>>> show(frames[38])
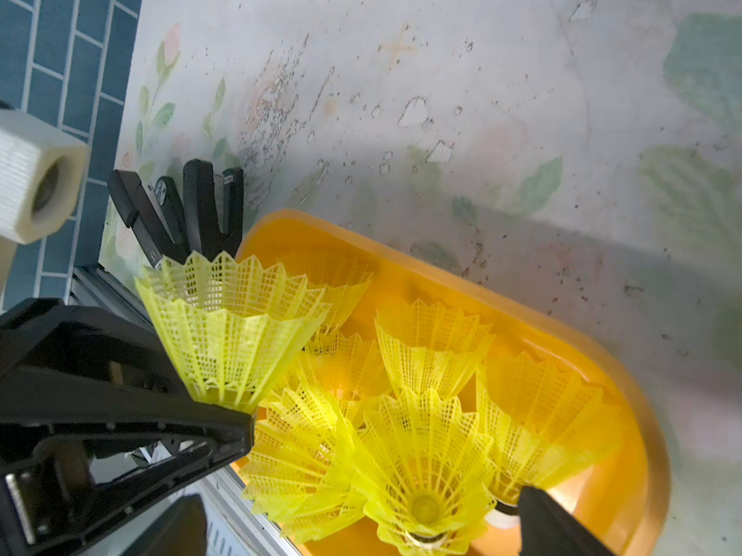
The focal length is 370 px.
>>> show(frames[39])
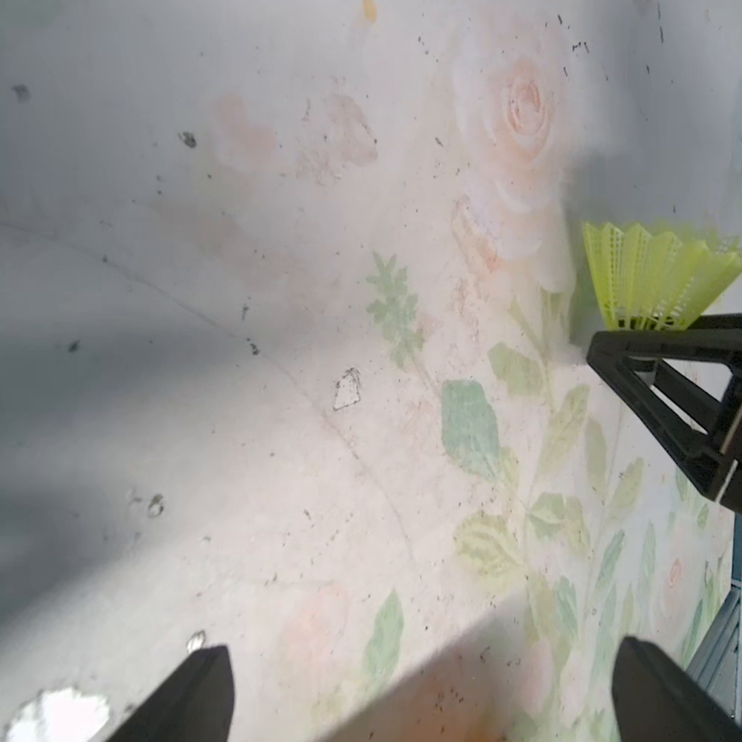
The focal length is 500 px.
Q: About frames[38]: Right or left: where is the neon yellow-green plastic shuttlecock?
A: left
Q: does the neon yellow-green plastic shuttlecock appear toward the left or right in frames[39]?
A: right
